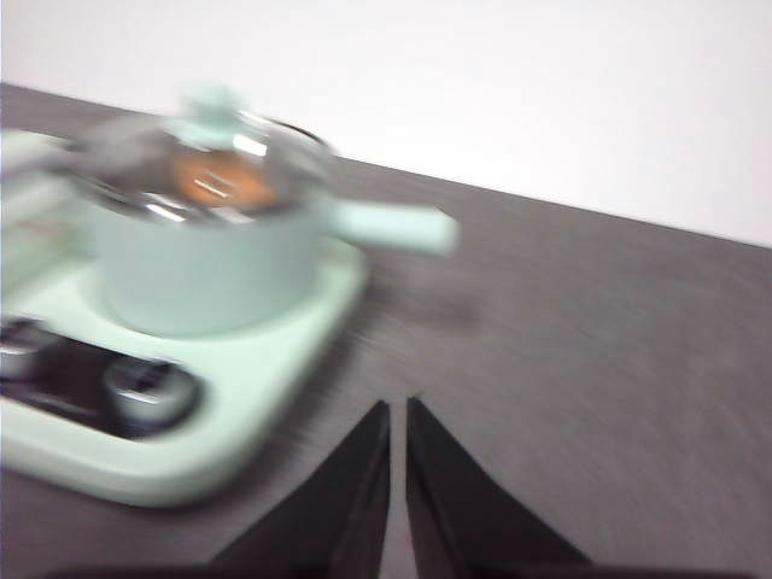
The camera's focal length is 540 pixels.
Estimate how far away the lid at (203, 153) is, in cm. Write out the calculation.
Physical size ≈ 15.0 cm
Edge pixels: (82, 153), (329, 153)
Apparent size = 329 - 82 = 247 px
Depth = focal length * physical size / apparent size = 540 * 15.0 / 247 = 32.8 cm
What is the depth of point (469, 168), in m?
0.738
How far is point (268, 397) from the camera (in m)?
0.302
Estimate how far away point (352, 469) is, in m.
0.089
